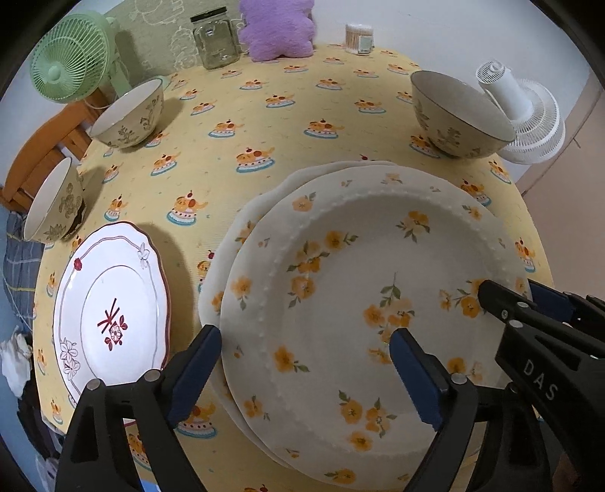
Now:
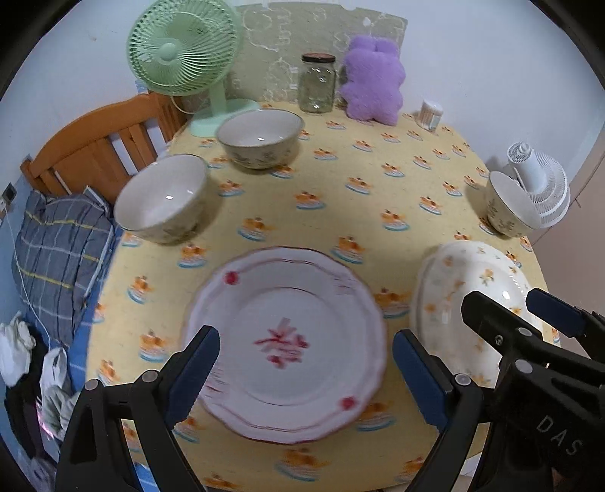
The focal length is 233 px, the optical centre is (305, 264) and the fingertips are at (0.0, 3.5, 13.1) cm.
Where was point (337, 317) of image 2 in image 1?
[149, 294]
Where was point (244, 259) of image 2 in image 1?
[84, 243]
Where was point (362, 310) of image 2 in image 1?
[152, 284]
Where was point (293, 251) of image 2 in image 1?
[111, 227]
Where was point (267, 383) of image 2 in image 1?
[102, 362]
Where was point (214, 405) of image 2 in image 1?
[67, 381]
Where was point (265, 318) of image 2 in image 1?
[103, 299]
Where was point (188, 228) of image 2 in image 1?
[66, 224]
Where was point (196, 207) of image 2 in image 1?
[61, 204]
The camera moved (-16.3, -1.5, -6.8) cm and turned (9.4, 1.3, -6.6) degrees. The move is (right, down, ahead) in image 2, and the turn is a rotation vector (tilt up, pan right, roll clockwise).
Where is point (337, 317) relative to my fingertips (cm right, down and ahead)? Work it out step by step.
Same point in image 1: (149, 294)
Lens distortion: too large to triangulate
Depth by eye ≈ 21.6 cm
Right of the camera ≈ 3.1 cm
Down from the camera ≈ 5.1 cm
From the fingertips = (right, down, depth) − fingertips = (3.1, 5.1, 21.6) − (0.0, 3.5, 13.1) = (3.1, 1.6, 8.5) cm
If I closed now, would that point be between the fingertips? no
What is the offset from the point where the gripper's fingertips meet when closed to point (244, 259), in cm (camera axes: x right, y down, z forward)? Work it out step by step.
Same point in image 1: (84, 243)
Lens distortion: too large to triangulate
Depth by eye ≈ 21.8 cm
Right of the camera = (x − centre x) × depth / focal length = (244 − 305) × 21.8 / 233 = -5.7 cm
Down from the camera = (y − centre y) × depth / focal length = (259 − 264) × 21.8 / 233 = -0.5 cm
From the fingertips = (right, down, depth) − fingertips = (-5.7, -0.5, 21.8) − (0.0, 3.5, 13.1) = (-5.7, -4.0, 8.7) cm
If I closed now, would that point be between the fingertips? no
